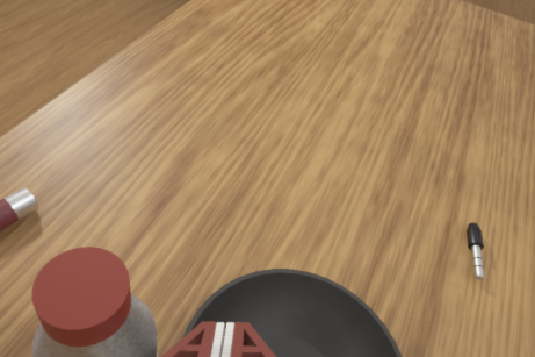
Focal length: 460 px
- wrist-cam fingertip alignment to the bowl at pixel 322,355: Right by 2.0 inches, down by 3.5 inches
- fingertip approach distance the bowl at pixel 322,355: 5.2 inches
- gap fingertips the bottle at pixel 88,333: 1.7 inches
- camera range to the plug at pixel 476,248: 14.3 inches
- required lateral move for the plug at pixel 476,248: Right
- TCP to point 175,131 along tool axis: 11.0 inches
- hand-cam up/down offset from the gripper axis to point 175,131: Up by 1.5 inches
